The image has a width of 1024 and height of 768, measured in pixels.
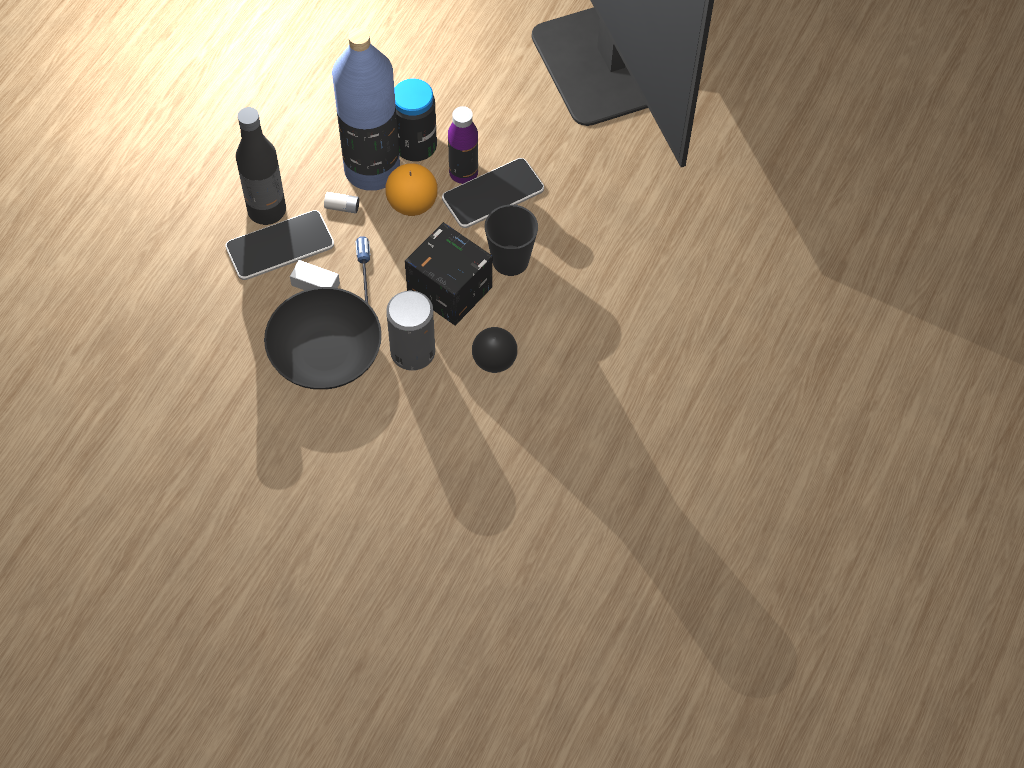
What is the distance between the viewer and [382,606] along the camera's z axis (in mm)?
2292

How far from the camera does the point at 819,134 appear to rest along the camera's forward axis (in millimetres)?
2688

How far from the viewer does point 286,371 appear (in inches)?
96.25

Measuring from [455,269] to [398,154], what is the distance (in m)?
0.258

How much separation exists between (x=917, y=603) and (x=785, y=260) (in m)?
0.572

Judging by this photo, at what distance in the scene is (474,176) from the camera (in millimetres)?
2629

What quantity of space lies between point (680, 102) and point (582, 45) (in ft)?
1.245

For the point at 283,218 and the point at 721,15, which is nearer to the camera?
the point at 283,218

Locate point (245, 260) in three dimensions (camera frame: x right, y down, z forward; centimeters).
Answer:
(-40.2, -18.6, 254.9)

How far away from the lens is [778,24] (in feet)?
9.174

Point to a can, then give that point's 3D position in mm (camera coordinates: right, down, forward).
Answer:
(411, 330), at (-141, -75, 2366)

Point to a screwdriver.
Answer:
[363, 258]

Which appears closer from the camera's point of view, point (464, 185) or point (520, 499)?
point (520, 499)

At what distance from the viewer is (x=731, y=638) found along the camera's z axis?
2.277m

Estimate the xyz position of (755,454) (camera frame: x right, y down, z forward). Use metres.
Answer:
(0.347, 0.101, 2.411)

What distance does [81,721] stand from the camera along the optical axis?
2210mm

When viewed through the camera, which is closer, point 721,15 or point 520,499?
point 520,499

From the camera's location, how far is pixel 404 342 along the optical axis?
2396 millimetres

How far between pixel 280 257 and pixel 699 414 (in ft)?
2.206
